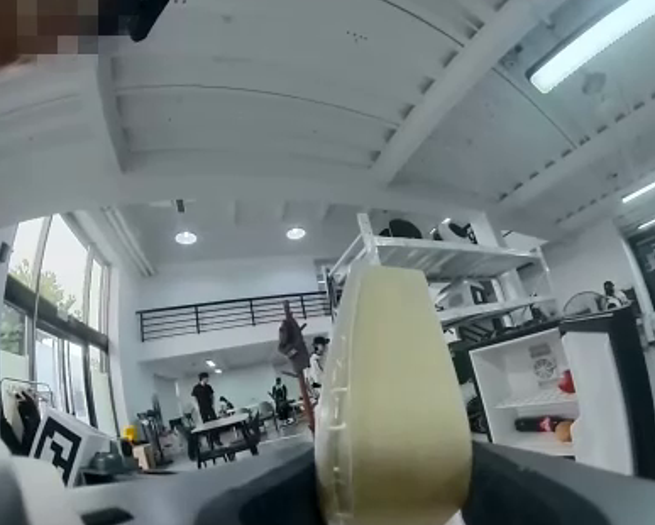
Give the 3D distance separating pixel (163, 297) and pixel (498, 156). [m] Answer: About 7.28 m
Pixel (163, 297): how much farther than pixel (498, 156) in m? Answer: About 4.10 m
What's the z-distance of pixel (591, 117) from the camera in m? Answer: About 1.52 m
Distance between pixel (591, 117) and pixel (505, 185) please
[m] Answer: About 1.22 m
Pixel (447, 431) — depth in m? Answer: About 0.06 m
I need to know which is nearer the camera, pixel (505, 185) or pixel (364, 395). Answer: Pixel (364, 395)
